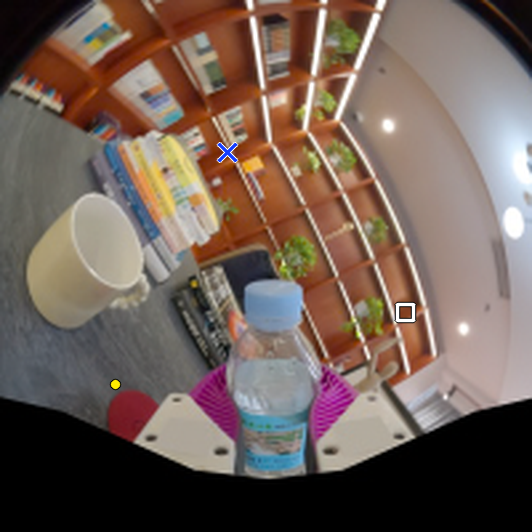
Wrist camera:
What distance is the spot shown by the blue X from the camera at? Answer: It's roughly 2.28 metres from the lens.
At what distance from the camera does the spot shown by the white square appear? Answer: It's 2.39 metres away.
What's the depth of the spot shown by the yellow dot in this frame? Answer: I'd estimate 0.17 metres.
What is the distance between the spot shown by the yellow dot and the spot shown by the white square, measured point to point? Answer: About 2.91 metres apart.
